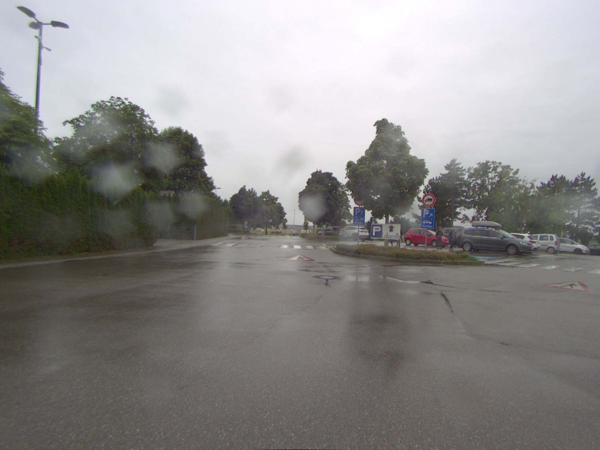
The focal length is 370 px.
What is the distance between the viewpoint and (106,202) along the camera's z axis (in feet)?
51.5

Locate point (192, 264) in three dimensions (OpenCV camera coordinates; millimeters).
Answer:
(-7211, 2567, 24729)

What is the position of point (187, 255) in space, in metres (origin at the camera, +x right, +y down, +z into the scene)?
(-7.52, 1.94, 24.70)

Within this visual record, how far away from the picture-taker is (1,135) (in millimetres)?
13528

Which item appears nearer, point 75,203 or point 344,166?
point 75,203

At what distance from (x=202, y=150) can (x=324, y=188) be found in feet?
48.5

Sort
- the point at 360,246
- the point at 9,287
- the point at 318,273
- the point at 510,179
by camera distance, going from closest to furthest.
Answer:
the point at 318,273, the point at 9,287, the point at 360,246, the point at 510,179

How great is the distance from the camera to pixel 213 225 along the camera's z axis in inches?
1258

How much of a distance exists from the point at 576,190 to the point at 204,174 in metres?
57.6

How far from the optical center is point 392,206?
18.0 meters

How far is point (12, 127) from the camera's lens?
13630 mm

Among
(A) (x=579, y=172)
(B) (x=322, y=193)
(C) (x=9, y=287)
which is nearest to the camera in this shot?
(C) (x=9, y=287)

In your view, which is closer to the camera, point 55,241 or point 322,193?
point 55,241

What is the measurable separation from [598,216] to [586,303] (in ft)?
212

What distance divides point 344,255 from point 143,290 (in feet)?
32.4

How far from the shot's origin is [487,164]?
63876mm

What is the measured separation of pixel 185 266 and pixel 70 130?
11.4m

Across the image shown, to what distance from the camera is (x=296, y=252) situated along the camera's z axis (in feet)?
55.5

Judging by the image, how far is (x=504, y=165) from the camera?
63.7m

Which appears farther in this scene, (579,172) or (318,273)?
(579,172)

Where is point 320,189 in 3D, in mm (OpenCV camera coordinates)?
(2138, -3482, 38202)

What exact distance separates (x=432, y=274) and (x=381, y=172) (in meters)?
6.58

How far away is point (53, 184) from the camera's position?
43.4ft
